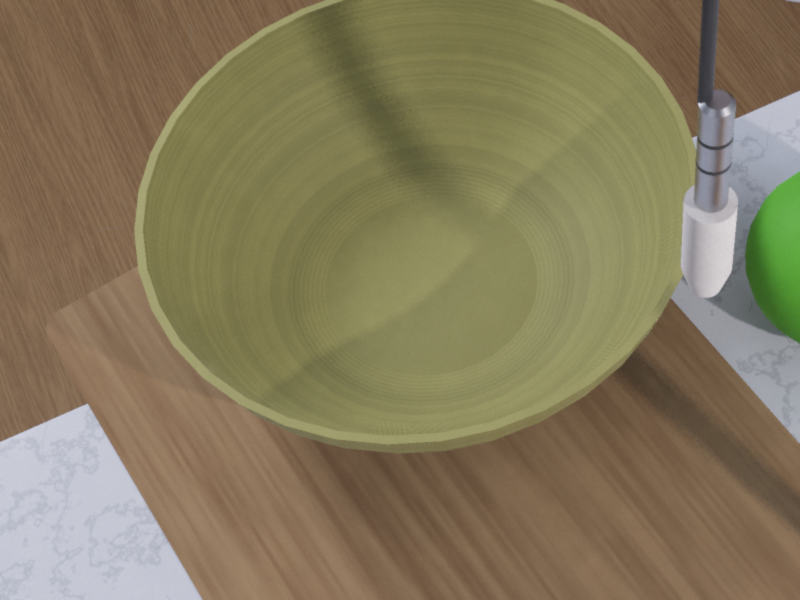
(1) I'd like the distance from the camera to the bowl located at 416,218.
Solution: Roughly 62.3 cm from the viewpoint.
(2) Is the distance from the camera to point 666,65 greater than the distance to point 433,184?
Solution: Yep.
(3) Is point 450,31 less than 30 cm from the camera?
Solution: Nope.
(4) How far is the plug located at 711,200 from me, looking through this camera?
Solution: The depth is 29.6 cm.
